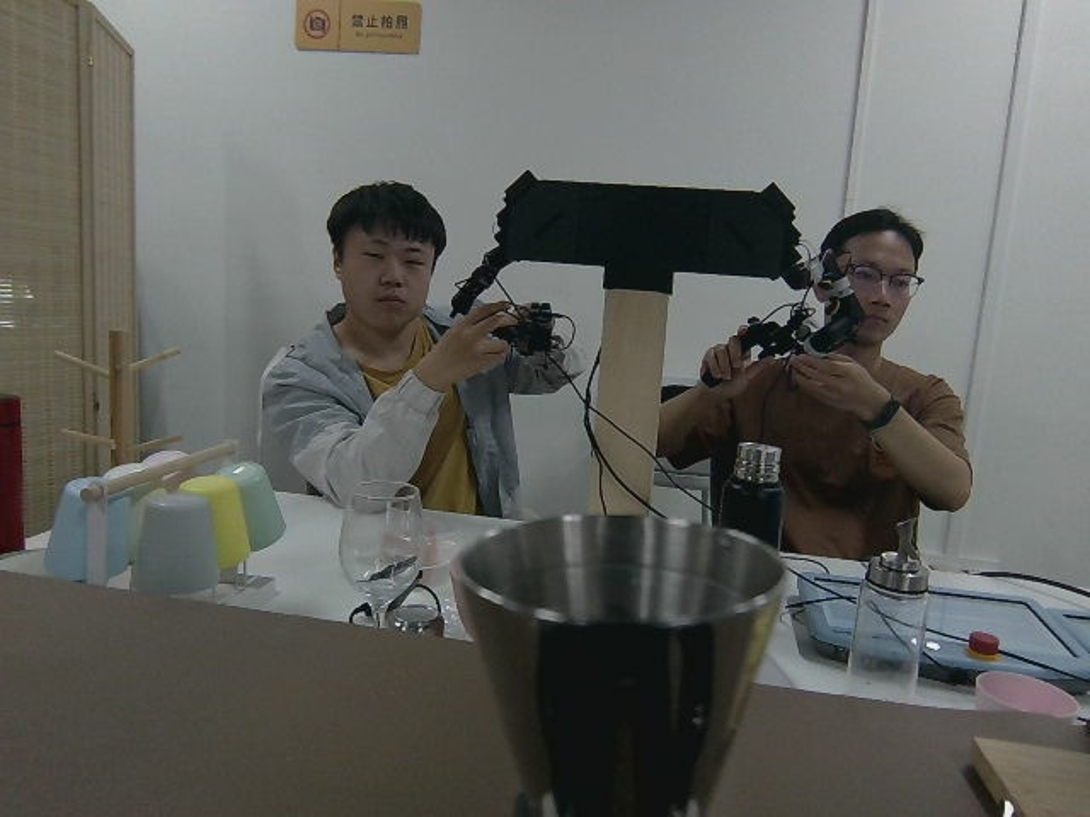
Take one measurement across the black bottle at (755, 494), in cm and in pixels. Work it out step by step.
True size ~ 6.5 cm
Edges: (723, 491), (782, 497)
Size in the image = sqrt((782 - 723)**2 + (497 - 491)**2) = 59 px
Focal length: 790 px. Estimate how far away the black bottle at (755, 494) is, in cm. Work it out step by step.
Depth = focal length * true size / size in the image = 790 * 6.5 / 59 = 87.0 cm
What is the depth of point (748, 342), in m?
1.31
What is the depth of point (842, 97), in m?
2.26
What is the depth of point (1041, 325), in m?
2.31
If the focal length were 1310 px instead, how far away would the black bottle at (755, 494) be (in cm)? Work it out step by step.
Depth = focal length * true size / size in the image = 1310 * 6.5 / 59 = 144.3 cm
